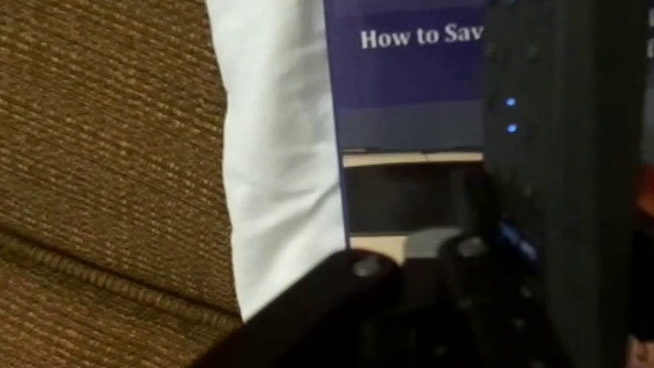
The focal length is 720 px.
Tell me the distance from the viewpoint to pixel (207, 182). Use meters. Roughly 0.269 meters
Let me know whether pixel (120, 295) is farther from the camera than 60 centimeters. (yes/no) No
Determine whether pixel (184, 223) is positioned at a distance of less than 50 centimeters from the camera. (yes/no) Yes
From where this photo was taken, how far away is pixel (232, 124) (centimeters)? Roughly 22.5 centimeters
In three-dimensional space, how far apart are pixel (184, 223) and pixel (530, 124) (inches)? Roughly 7.0 inches
